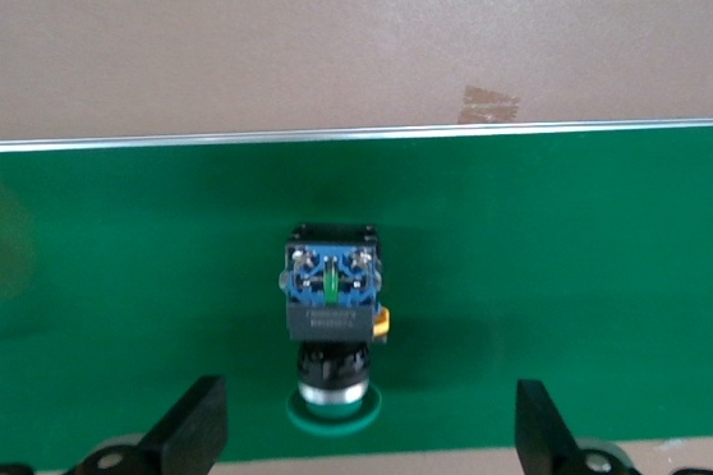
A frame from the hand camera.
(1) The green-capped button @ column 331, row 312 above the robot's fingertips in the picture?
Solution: yes
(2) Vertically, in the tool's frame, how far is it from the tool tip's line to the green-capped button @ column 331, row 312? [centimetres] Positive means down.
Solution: -2.3
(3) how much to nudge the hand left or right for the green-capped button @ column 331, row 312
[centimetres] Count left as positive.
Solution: 1.6
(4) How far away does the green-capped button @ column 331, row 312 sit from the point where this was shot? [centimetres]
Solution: 17.5
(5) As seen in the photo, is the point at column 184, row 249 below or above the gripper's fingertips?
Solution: above
